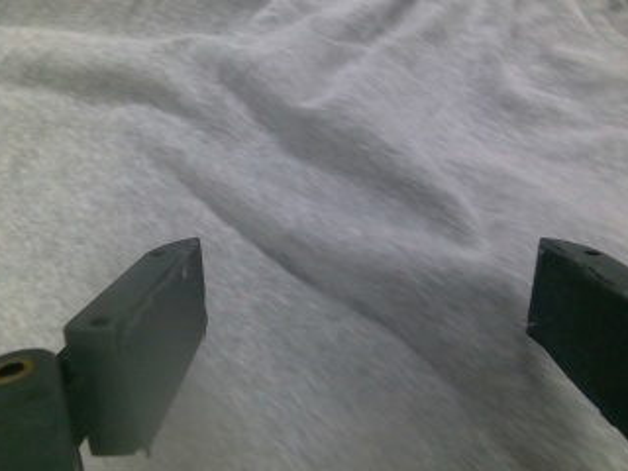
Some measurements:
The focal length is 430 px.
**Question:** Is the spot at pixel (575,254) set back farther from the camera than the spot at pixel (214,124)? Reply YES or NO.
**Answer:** NO

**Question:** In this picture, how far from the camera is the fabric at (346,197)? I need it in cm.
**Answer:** 16.6 centimeters

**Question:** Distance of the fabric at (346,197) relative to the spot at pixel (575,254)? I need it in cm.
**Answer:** 9.3 centimeters

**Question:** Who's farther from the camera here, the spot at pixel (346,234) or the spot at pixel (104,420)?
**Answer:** the spot at pixel (346,234)

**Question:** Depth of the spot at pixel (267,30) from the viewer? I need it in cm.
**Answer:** 22.7 centimeters

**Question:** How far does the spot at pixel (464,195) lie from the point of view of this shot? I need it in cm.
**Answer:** 16.1 centimeters

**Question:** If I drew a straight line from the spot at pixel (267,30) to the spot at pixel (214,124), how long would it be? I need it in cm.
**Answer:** 7.1 centimeters

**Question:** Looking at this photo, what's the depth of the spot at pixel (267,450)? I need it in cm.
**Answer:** 12.2 centimeters

